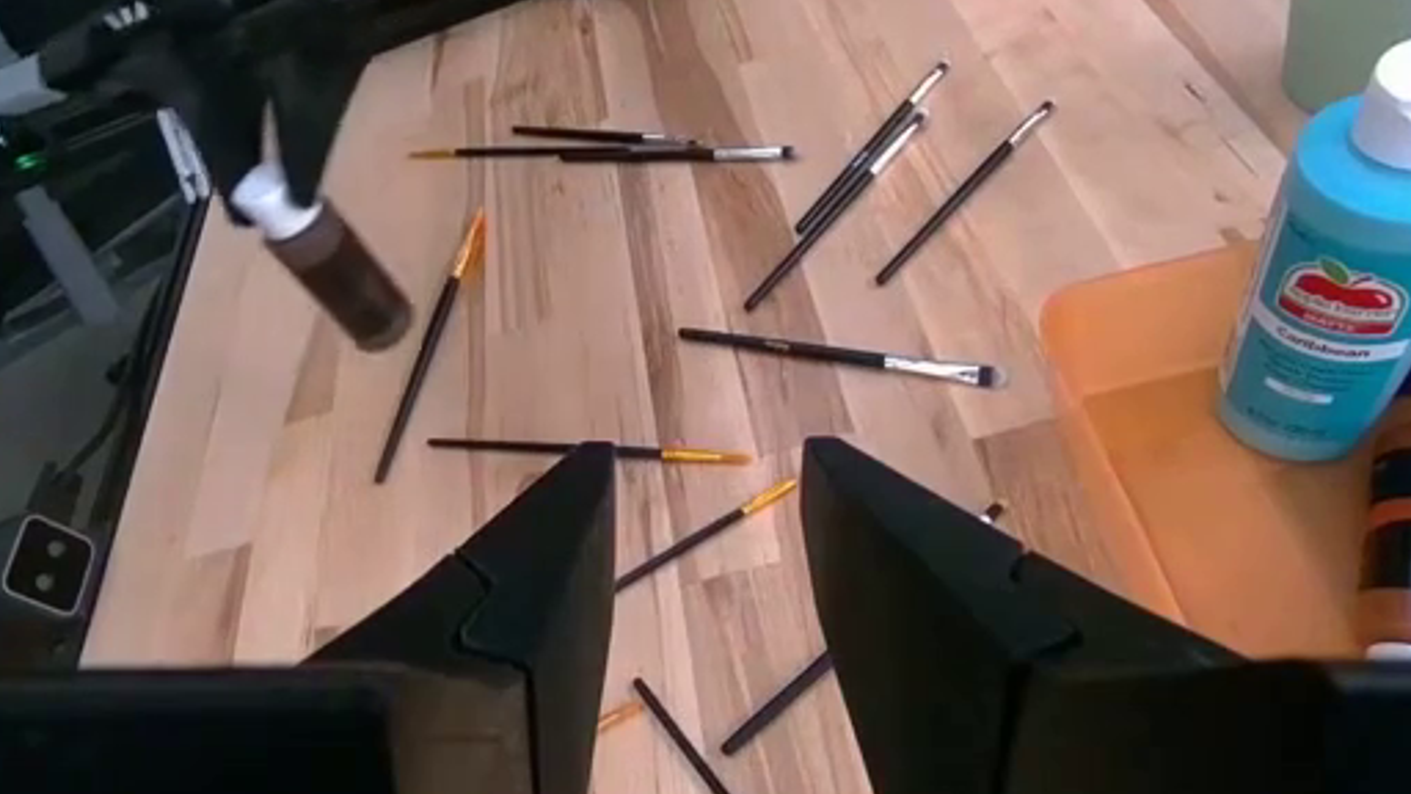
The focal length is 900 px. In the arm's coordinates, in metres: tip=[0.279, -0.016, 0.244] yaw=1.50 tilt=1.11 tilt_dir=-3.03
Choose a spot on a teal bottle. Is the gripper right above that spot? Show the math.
Teal bottle: pixel (1357, 257)
Going straight down, the gripper lands: below the image
Error right in the image ~ 0.149 m
Error up in the image ~ 0.116 m
Image right, in the arm's axes = (cos(yaw), sin(yaw)) = (cos(1.50), sin(1.50)) = (0.071, 0.997)
Image up, in the arm's axes = (-sin(yaw), cos(yaw)) = (-0.997, 0.071)
Move = error right * image right + error up * image up = 0.149 * (0.071, 0.997) + 0.116 * (-0.997, 0.071) = (-0.105, 0.157) m
Goal = tip + move = (0.279, -0.016) + (-0.105, 0.157) = (0.174, 0.141) m
Length of the move = sqrt((-0.105)**2 + 0.157**2) = 0.189 m
Lined up (within 0.02 m)? 0.189 >= 0.02, so no
